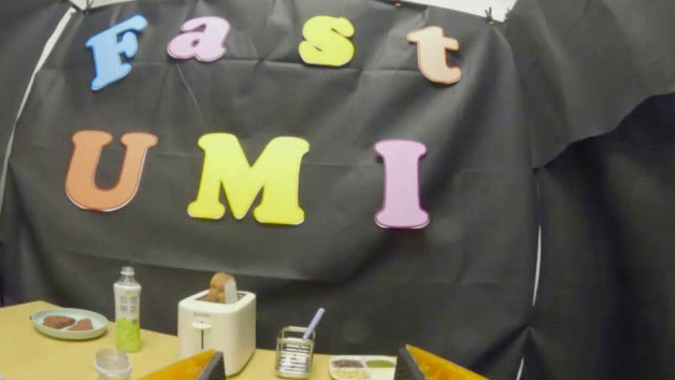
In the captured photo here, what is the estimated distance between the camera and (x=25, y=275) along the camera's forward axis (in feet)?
2.461

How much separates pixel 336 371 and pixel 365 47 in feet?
3.677

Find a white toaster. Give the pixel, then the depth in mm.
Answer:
[217, 329], 574 mm

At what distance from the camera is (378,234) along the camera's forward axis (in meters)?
0.931

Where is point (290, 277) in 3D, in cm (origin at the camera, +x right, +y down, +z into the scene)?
(-12.3, 26.5, 89.1)

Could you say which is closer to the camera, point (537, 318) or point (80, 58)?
point (537, 318)

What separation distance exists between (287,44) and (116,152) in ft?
2.288

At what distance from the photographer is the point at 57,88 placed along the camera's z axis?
3.045 feet

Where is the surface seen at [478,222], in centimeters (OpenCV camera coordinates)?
(40.9, 10.0, 93.9)

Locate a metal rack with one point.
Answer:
(295, 351)

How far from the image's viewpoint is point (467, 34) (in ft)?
3.731

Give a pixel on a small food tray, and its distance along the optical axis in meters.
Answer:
(362, 370), 0.613 meters

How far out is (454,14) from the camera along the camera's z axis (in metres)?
1.177

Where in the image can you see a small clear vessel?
[112,369]

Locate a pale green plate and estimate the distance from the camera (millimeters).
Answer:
[70, 323], 600 millimeters

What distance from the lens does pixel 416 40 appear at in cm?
112.4

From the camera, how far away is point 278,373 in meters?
0.592

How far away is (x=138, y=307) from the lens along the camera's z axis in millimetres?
644

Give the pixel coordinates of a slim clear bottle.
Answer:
(127, 311)

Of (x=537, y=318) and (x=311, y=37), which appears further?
(x=311, y=37)

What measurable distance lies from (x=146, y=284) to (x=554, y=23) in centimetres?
150.8

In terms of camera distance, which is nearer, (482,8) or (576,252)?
(576,252)

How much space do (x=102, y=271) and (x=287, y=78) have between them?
0.891 metres
